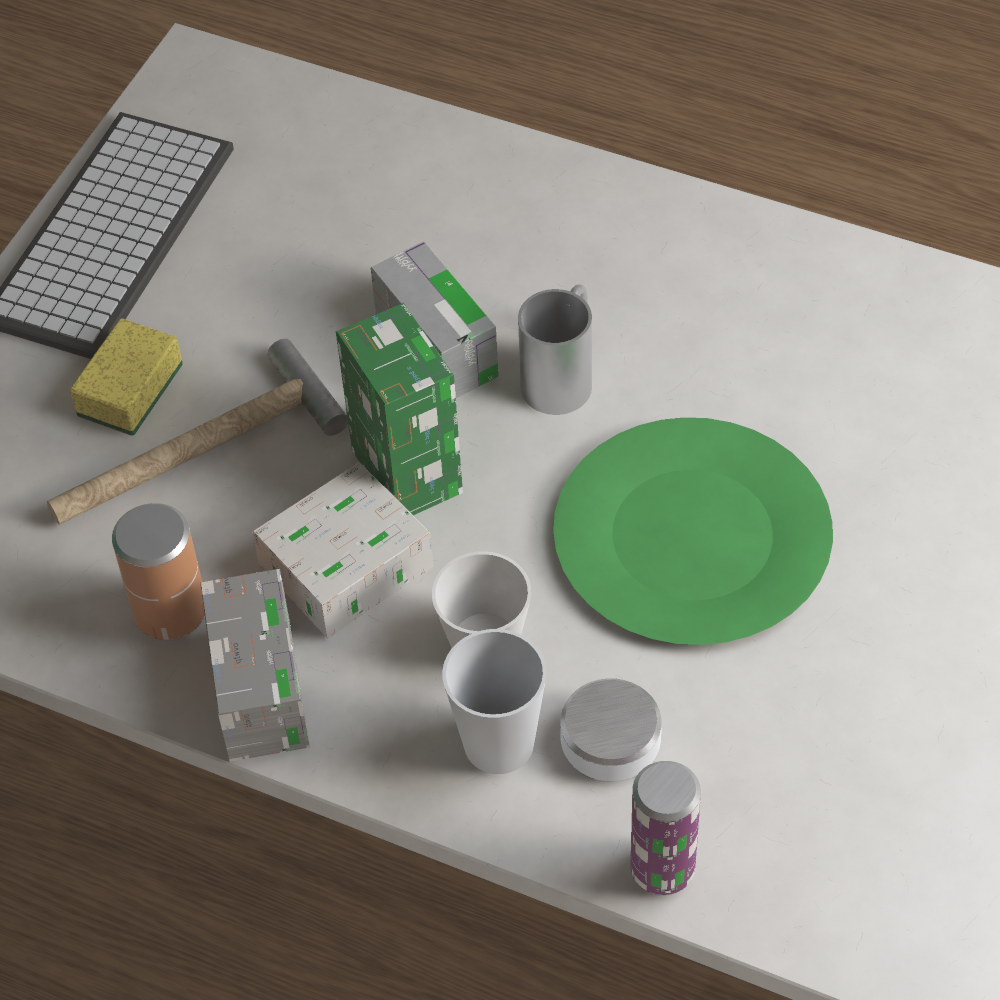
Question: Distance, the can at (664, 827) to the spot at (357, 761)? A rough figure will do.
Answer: roughly 0.3 meters

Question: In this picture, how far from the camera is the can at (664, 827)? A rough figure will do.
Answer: roughly 1.8 meters

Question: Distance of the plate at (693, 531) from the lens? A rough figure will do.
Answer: roughly 2.1 meters

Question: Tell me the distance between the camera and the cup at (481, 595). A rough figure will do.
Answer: roughly 2.1 meters

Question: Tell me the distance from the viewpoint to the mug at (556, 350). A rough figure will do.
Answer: roughly 2.1 meters

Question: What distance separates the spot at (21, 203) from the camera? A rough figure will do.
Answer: roughly 3.6 meters

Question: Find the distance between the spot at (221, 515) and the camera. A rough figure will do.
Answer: roughly 2.2 meters

